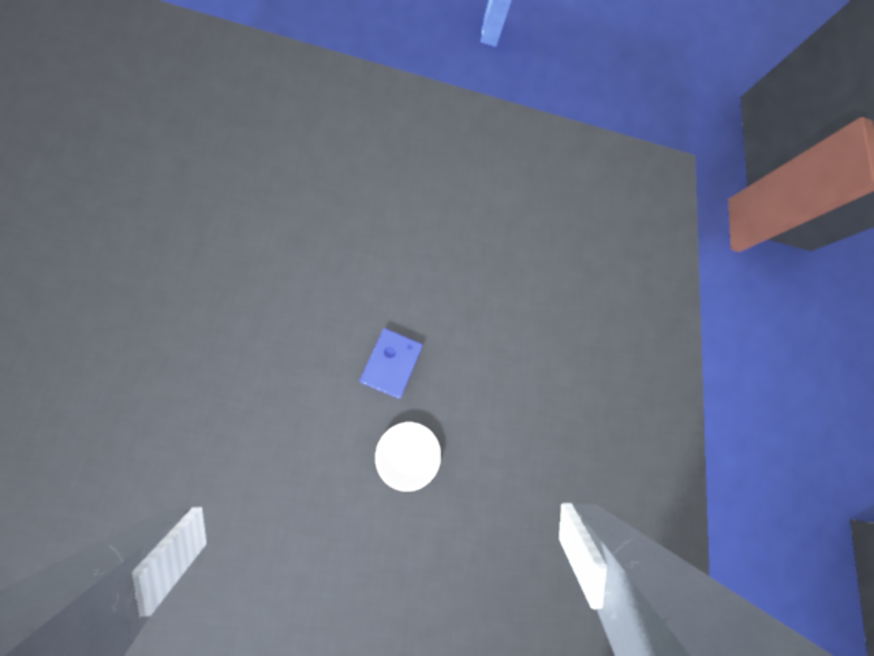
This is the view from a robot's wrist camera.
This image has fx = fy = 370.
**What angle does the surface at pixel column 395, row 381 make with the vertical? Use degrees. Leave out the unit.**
90

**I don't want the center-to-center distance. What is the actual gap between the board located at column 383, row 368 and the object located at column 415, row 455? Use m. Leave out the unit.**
0.029

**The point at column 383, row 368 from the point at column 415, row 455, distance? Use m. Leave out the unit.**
0.105

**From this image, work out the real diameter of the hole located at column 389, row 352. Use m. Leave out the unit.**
0.015

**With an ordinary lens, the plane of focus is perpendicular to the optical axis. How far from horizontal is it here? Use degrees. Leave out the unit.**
17

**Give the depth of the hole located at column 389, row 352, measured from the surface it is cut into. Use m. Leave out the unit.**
0.004

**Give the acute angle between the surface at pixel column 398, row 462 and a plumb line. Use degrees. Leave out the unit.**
90

